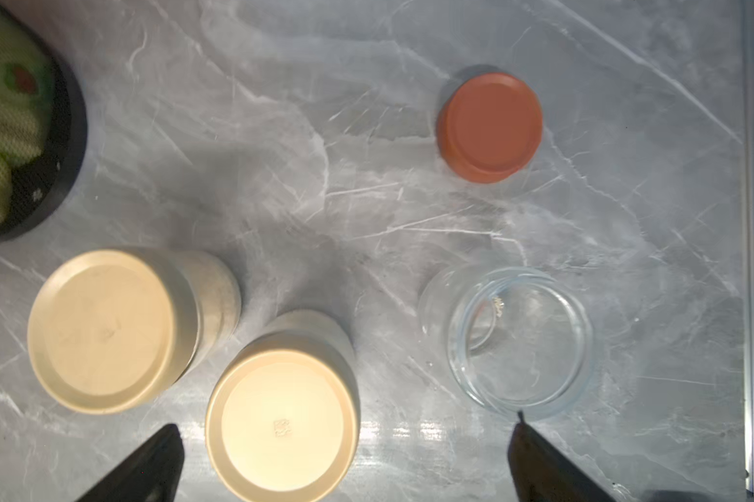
Q: A cursor meant for the reddish-brown lid at pixel (490, 124) was placed on the beige lid at pixel (282, 415) by mistake. Which direction, as seen in this photo, corrects it: left or right?
A: right
Q: From the camera's viewpoint, should the reddish-brown lid at pixel (490, 124) be moved left or right to close the sideways gap to the beige lid at pixel (282, 415)?
A: left
Q: Towing the beige lid at pixel (282, 415) and the reddish-brown lid at pixel (490, 124) away from the lens together, is the beige lid at pixel (282, 415) the trailing one?
A: yes
